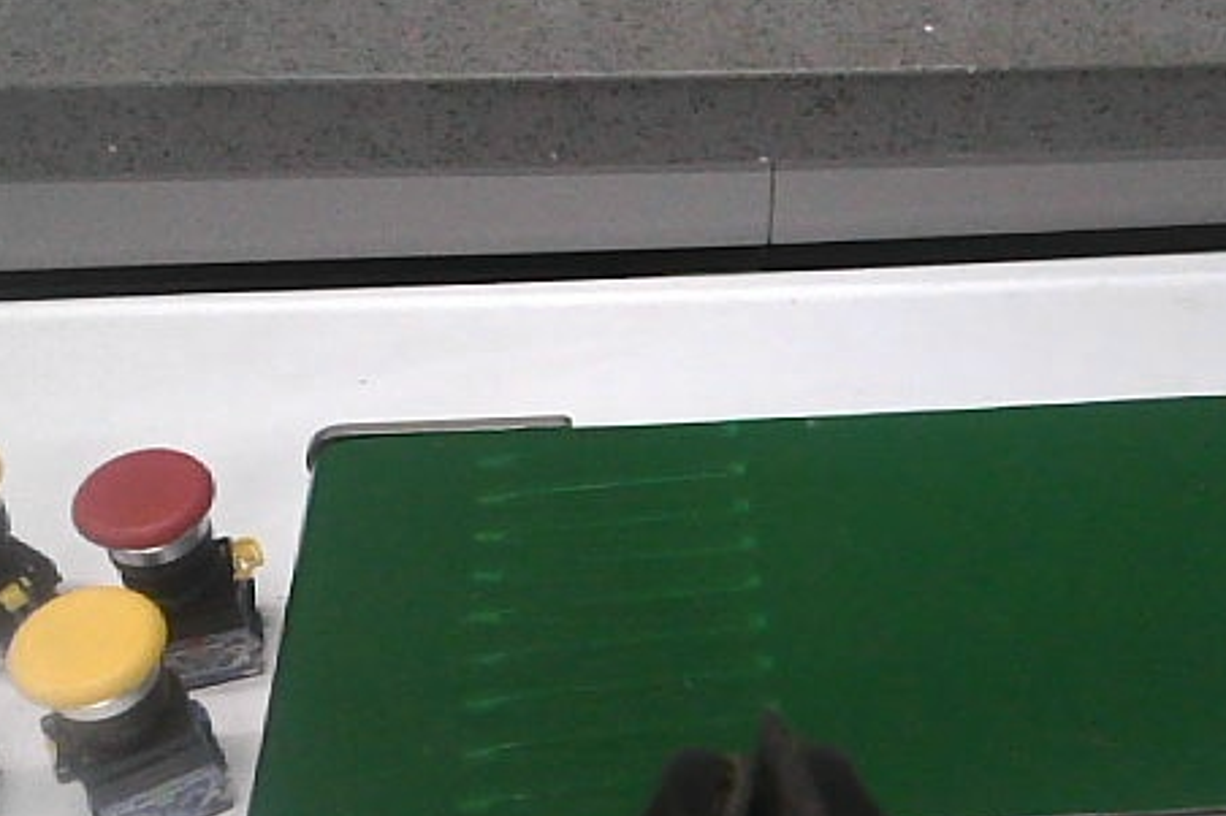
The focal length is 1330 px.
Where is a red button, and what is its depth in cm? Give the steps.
Position in the image: (142, 497)
Edges: (74, 498), (212, 498)
Apparent span = 212 - 74 = 138 px
True span ≈ 3.7 cm
Depth = focal length * true span / apparent span = 1330 * 3.7 / 138 = 35.7 cm
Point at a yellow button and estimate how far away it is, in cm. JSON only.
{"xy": [88, 646], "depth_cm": 34.3}
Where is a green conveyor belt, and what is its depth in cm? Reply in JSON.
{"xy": [1216, 603], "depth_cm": 36.9}
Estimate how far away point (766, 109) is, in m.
0.526
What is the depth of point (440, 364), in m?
0.537
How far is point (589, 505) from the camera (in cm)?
39.1
